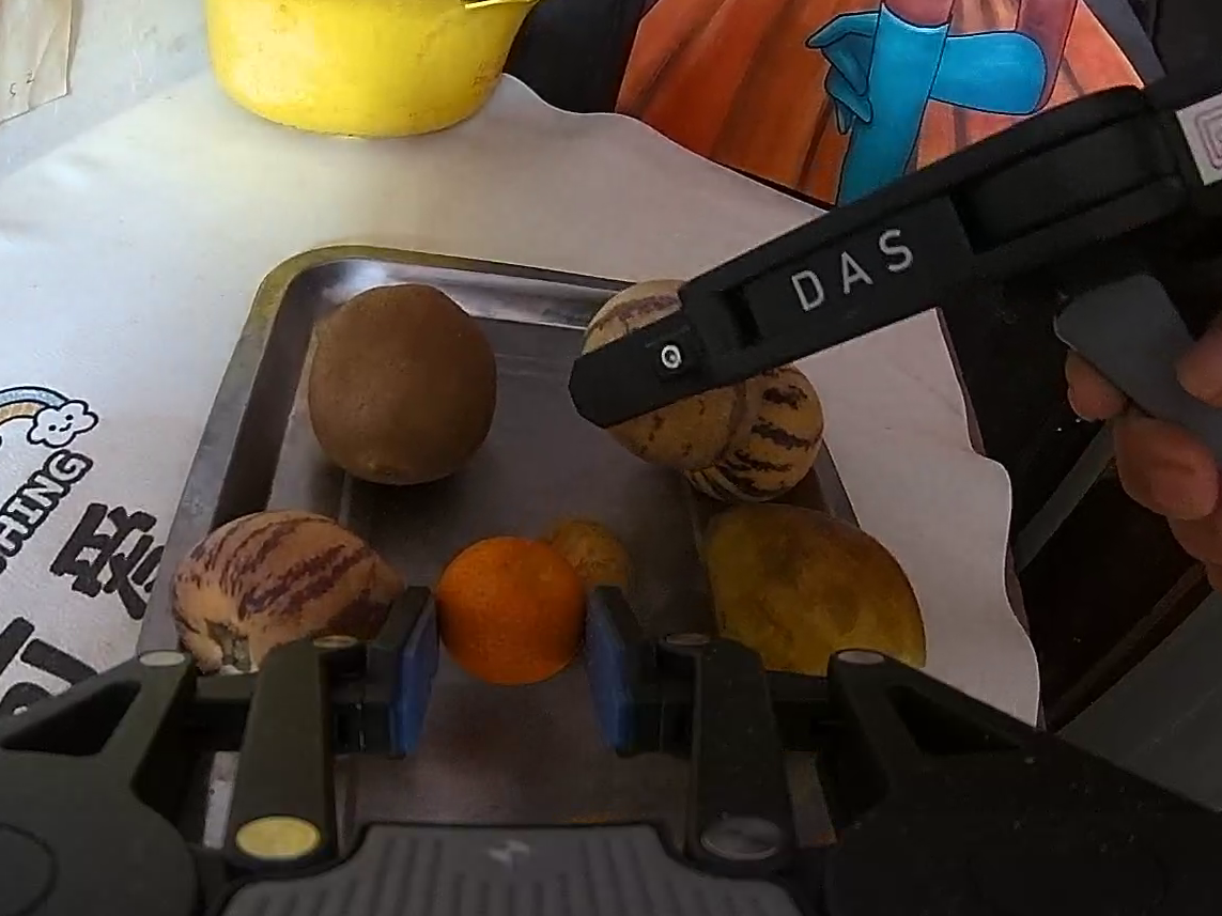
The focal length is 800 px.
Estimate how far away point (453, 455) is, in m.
0.23
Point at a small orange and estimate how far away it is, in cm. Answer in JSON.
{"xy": [511, 605], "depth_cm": 14.8}
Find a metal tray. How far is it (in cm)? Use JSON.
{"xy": [247, 423], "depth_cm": 23.0}
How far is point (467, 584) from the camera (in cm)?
15.2
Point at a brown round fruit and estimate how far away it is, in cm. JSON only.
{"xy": [401, 383], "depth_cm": 21.9}
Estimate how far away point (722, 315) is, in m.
0.13
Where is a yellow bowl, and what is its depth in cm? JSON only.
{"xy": [352, 49], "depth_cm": 35.1}
